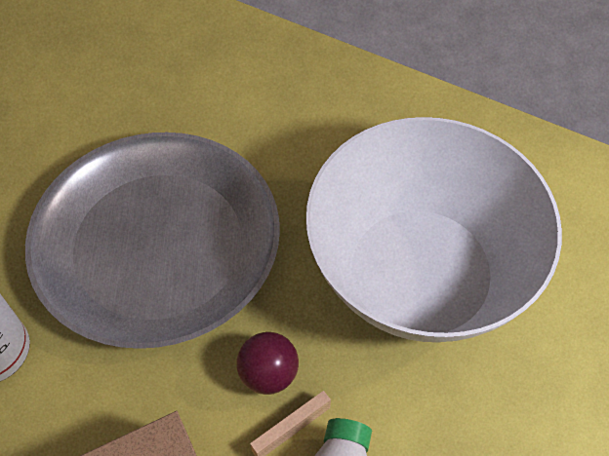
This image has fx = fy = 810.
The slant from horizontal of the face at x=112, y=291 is 0 degrees.
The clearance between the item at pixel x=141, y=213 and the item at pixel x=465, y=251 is 4.1 cm.
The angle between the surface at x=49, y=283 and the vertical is 53 degrees.
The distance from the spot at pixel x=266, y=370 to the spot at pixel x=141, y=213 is 18.3 cm.
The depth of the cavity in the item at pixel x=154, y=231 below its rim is 1.8 cm.
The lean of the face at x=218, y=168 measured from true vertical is 58 degrees.
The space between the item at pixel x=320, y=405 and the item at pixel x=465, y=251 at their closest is 5.6 cm.
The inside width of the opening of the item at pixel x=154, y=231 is 18.0 cm.
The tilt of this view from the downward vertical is 31 degrees.
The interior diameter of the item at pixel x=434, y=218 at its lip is 17.0 cm.
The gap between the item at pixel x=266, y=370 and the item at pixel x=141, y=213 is 2.2 cm.
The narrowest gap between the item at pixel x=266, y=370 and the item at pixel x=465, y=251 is 4.7 cm.
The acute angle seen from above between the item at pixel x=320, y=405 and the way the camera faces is 54 degrees.
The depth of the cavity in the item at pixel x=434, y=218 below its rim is 7.7 cm.
